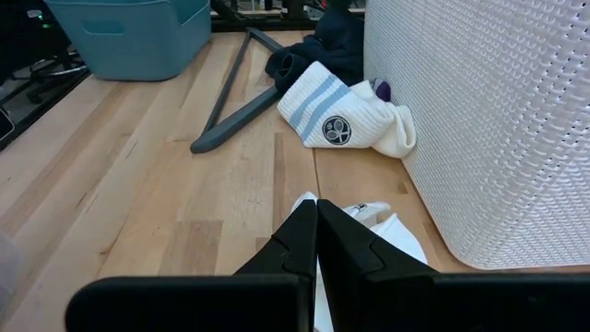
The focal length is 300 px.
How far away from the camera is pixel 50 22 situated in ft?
2.346

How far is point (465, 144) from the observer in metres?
0.202

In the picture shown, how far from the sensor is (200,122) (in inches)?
15.64

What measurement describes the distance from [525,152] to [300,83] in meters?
0.264

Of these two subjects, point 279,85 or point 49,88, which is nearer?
point 279,85

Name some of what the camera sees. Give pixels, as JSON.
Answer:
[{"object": "white cloth", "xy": [380, 231]}]

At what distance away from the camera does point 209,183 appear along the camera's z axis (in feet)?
1.011

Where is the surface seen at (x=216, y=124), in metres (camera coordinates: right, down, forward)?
(-0.102, -0.054, 0.392)

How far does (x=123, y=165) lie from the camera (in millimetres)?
331

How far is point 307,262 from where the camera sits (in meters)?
0.063

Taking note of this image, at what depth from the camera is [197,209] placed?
0.281 metres

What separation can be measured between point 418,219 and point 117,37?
1.540 ft

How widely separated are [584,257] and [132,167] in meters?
0.404

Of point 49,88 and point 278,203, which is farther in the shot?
point 49,88

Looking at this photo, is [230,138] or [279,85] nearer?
[230,138]

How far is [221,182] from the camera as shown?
309 millimetres

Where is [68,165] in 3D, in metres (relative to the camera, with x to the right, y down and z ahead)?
(-0.252, 0.000, 0.331)

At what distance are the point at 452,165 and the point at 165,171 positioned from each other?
27.6cm
